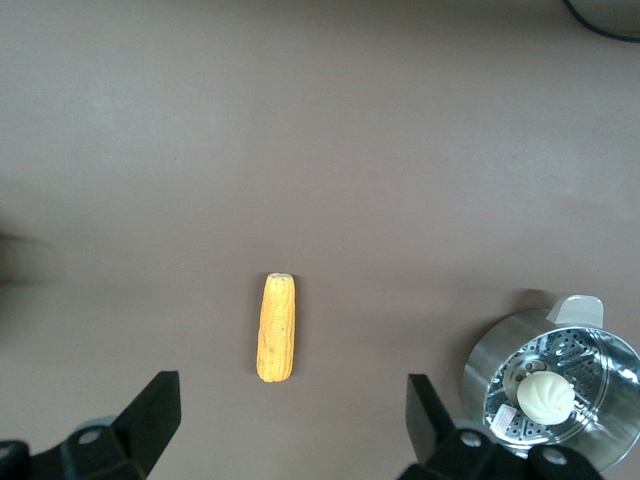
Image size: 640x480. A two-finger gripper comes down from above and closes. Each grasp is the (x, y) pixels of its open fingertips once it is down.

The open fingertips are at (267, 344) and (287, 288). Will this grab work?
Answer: No

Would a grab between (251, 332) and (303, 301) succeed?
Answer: Yes

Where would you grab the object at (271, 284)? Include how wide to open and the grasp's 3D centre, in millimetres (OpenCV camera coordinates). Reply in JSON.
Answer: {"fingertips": [[253, 322], [301, 325]], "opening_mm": 68, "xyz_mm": [-64, 118, 554]}

